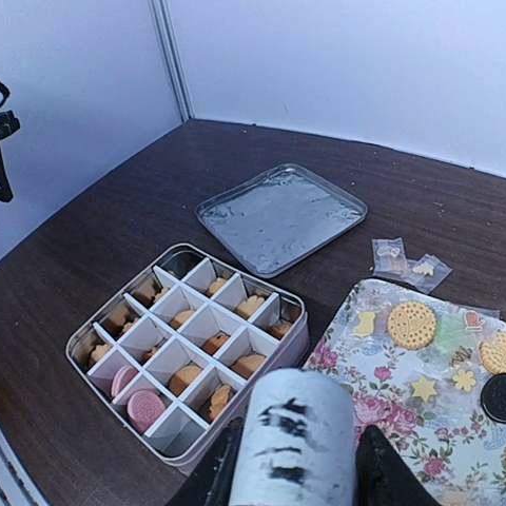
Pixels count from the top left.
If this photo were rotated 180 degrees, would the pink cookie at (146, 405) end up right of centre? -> yes
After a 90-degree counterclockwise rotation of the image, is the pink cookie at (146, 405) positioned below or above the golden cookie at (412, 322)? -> below
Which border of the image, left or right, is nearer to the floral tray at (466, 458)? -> right
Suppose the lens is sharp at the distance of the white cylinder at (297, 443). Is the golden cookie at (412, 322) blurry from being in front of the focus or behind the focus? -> behind the focus
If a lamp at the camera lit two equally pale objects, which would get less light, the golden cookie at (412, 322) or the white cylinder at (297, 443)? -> the golden cookie
